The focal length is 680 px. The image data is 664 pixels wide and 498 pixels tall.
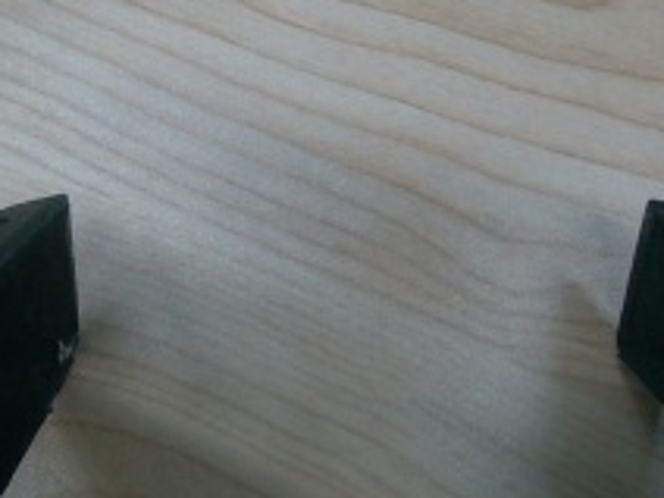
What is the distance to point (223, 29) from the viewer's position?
4.97 inches

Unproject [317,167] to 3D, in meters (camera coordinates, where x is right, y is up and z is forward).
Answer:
(-0.003, 0.014, 0.117)

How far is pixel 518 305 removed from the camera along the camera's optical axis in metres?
0.111

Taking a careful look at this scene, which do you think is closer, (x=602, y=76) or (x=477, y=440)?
(x=477, y=440)

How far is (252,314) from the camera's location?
10.9 cm

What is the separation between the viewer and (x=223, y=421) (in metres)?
0.104

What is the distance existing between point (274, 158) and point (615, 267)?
0.059 m

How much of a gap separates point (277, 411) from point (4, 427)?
0.140 ft

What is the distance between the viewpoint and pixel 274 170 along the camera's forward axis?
11.7 centimetres

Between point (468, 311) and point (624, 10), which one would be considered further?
point (624, 10)

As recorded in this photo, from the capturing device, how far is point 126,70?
12.2 centimetres

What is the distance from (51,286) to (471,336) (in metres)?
0.063

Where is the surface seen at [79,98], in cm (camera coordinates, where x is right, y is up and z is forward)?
(-4.6, 2.8, 12.0)

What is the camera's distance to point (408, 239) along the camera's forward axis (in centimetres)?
11.4

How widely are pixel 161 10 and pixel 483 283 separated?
7.9 centimetres

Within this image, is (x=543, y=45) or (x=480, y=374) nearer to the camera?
(x=480, y=374)

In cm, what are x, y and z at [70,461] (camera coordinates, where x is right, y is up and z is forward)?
(-3.9, -3.2, 10.1)

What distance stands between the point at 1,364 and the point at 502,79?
0.314 ft

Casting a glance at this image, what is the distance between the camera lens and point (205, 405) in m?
0.104

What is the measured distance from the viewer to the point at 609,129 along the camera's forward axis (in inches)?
4.81

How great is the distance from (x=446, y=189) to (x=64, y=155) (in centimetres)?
6.7
